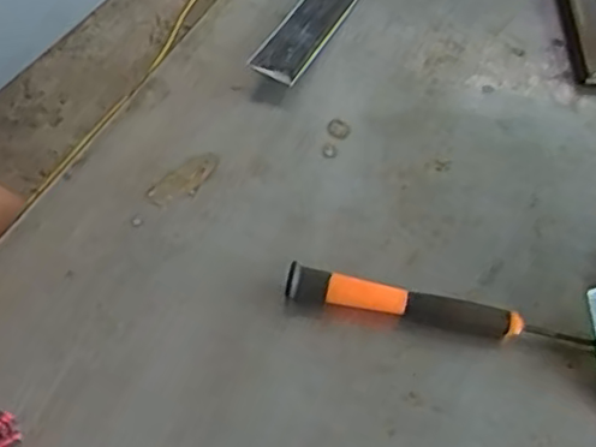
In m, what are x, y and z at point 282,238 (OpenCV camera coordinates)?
(-0.007, 0.007, 0.337)

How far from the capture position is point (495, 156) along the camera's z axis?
14.87 inches

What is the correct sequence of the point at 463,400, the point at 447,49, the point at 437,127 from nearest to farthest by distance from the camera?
the point at 463,400 < the point at 437,127 < the point at 447,49

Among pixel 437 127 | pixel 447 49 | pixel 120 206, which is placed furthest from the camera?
pixel 447 49

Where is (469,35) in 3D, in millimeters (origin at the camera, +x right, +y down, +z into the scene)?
(99, -108, 437)

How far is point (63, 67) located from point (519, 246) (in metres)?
1.298

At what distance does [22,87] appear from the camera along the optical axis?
1452 mm

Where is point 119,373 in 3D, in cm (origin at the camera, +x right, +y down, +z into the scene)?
(-6.7, 5.7, 28.8)

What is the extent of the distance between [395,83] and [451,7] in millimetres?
86

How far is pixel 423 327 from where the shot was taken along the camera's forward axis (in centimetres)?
31.1

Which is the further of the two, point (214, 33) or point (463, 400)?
point (214, 33)

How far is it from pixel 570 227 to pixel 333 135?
120mm

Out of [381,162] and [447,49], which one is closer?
[381,162]

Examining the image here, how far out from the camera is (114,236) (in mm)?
330

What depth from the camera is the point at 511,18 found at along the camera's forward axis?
0.447 metres

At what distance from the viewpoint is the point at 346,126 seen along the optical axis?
0.376 metres

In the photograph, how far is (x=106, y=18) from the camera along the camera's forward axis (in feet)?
5.189

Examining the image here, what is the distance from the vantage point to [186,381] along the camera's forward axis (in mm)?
290

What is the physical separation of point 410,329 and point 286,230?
0.072m

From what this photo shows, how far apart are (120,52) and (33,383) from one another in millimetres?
1365

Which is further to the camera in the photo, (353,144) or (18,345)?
(353,144)

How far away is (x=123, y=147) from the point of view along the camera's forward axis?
0.361m

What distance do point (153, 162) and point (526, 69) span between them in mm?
211
